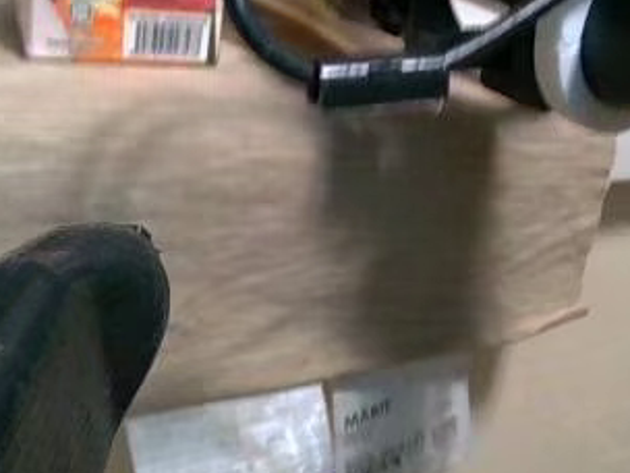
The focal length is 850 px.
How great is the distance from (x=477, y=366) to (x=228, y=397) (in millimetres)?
154

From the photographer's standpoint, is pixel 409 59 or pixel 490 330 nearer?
pixel 409 59

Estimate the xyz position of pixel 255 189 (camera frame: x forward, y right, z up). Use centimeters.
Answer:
(27.0, -1.8, 1.5)

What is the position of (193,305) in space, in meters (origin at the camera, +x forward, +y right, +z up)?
(0.275, -0.038, -0.022)

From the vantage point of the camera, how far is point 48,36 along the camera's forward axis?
276 mm

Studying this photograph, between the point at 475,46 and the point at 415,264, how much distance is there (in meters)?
0.133

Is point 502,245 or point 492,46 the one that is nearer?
point 492,46

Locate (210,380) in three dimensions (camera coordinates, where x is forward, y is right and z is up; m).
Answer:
(0.288, -0.034, -0.048)

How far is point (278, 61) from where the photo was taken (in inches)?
6.99

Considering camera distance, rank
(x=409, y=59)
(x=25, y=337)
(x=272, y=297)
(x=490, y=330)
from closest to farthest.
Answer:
(x=25, y=337) → (x=409, y=59) → (x=272, y=297) → (x=490, y=330)

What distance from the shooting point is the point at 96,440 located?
0.287ft

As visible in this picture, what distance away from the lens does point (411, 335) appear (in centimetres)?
32.1

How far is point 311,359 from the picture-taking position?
304 mm

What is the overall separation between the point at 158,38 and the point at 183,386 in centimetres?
11.9

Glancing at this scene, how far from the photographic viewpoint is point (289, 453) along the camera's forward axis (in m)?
0.306

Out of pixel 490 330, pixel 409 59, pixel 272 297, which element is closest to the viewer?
pixel 409 59

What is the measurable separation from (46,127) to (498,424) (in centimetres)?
29.0

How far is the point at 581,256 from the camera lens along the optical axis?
0.350 meters

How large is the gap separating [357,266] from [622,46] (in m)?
0.126

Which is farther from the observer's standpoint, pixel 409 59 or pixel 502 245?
pixel 502 245

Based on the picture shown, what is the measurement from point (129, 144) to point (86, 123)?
0.045ft

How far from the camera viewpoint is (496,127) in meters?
0.305

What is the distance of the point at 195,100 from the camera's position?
268 mm
